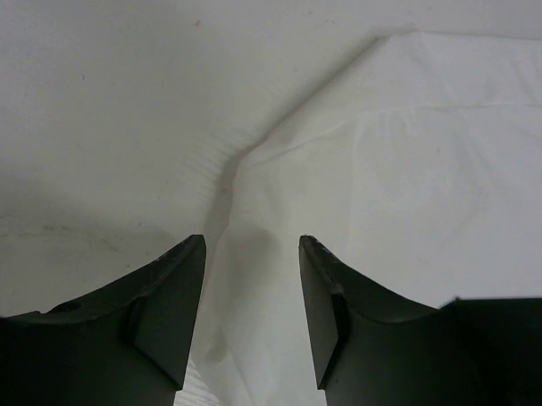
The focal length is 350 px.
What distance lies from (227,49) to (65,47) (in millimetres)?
77

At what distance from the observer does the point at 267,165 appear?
0.19 m

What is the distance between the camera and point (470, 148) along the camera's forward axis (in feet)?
0.81

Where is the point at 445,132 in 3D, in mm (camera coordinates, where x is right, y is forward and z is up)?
(118, 237, 48)

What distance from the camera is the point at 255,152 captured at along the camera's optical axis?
0.19m

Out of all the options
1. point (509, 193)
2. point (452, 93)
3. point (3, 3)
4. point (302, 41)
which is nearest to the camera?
point (3, 3)

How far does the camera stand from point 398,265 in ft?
0.75

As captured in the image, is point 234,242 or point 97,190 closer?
point 97,190

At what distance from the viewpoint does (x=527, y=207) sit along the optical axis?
0.883 feet

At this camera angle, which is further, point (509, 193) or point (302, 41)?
point (509, 193)

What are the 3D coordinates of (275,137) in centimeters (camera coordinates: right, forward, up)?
(0.2, 19.4, 3.6)

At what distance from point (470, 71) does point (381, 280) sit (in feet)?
0.52

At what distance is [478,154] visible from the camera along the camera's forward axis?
24.9cm

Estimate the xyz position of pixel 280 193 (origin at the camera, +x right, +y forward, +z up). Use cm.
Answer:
(0.5, 19.7, 0.5)

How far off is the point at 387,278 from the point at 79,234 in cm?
18.1

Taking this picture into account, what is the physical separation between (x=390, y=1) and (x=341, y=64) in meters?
0.06

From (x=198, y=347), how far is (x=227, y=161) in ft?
0.33

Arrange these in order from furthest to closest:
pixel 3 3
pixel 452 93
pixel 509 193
1. pixel 509 193
2. pixel 452 93
3. pixel 3 3

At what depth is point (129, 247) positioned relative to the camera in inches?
6.66

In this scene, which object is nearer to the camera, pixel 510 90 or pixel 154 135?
pixel 154 135

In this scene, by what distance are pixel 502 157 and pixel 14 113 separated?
0.995ft

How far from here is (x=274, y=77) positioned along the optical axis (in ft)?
0.63

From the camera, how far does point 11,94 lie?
150 millimetres
